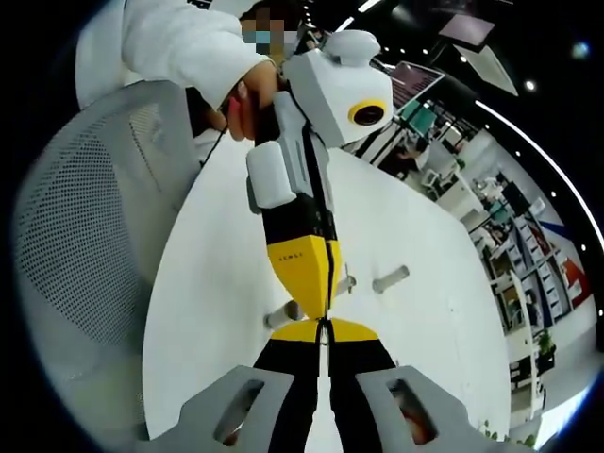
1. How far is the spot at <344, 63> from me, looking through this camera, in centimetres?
Around 9.2 cm
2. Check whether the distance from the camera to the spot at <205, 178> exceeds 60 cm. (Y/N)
N
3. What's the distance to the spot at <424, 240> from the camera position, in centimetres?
Around 50.2 cm
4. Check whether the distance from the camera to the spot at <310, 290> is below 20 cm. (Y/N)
Y
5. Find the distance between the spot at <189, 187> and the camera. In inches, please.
Around 10.6 in
